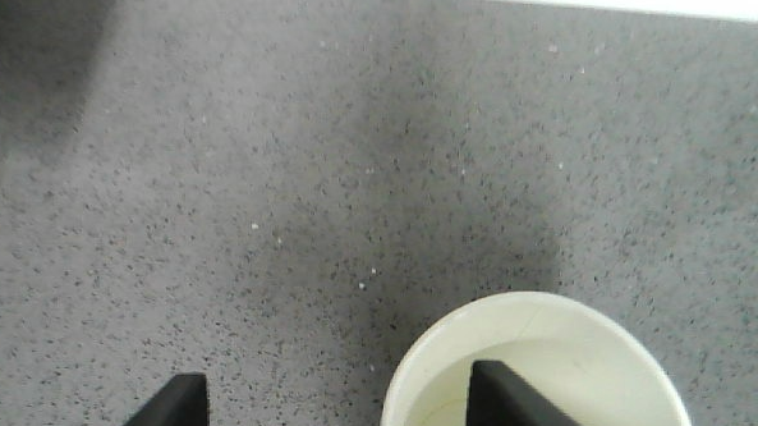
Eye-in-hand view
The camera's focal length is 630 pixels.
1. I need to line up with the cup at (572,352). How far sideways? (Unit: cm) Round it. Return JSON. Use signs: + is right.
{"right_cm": 8}
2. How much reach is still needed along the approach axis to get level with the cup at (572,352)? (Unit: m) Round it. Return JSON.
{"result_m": 0.08}
